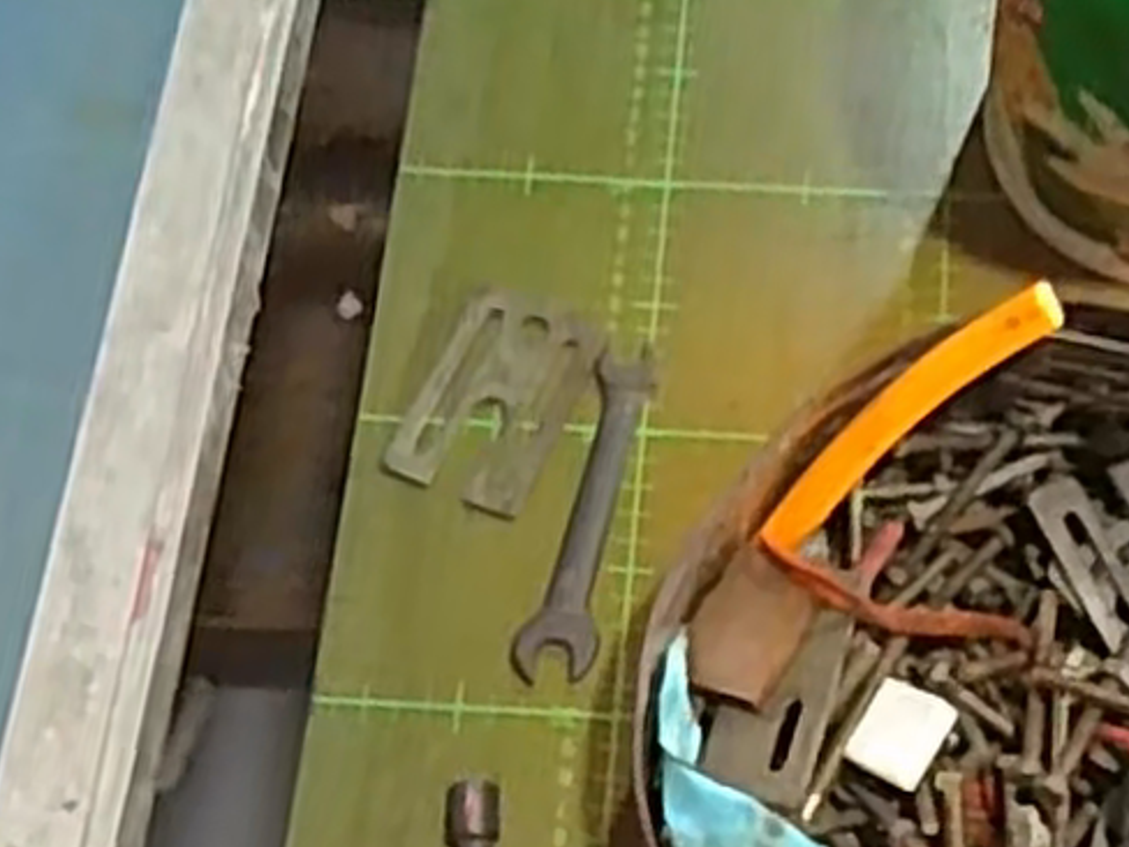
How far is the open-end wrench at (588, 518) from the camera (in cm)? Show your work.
Edge pixels: (633, 354), (532, 686)
Real span parallel to the image plane ≈ 11.6 cm
Apparent span = √((633 - 532)² + (686 - 354)²) = 347 px
Focal length ≈ 1640 px
Depth = focal length · real span / apparent span = 1640 · 11.6 / 347 = 54.8 cm
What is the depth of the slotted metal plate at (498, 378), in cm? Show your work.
Edge pixels: (566, 312), (465, 505)
Real span parallel to the image plane ≈ 7.5 cm
Apparent span = √((566 - 465)² + (505 - 312)²) = 218 px
Depth = focal length · real span / apparent span = 1640 · 7.5 / 218 = 56.4 cm
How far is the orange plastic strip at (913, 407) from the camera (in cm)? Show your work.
Edge pixels: (757, 540), (1053, 288)
Real span parallel to the image plane ≈ 11.8 cm
Apparent span = √((1053 - 757)² + (540 - 288)²) = 389 px
Depth = focal length · real span / apparent span = 1640 · 11.8 / 389 = 49.7 cm
